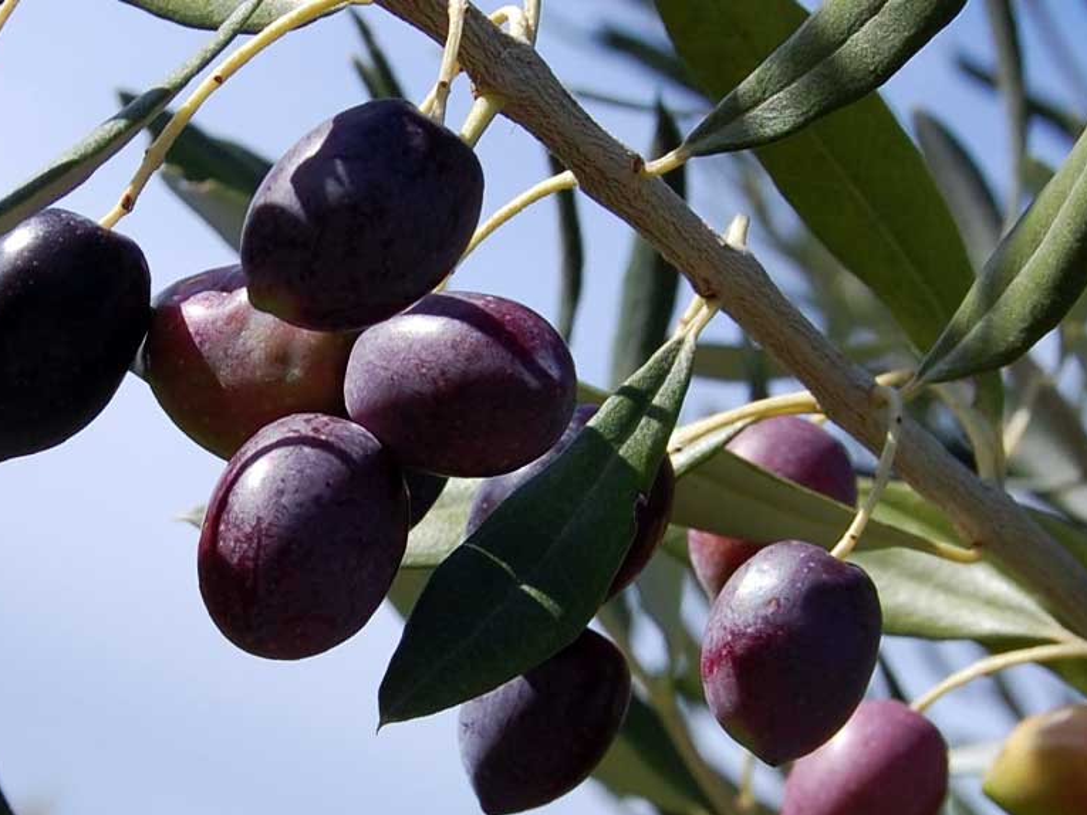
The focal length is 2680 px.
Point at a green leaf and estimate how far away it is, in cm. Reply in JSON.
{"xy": [536, 553], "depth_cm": 22.0}
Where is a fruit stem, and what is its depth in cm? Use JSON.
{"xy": [1008, 663], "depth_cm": 28.8}
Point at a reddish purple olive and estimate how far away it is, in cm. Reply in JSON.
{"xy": [44, 334], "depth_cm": 22.4}
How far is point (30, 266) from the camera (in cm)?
22.5
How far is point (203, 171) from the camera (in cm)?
34.1
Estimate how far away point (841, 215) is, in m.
0.284
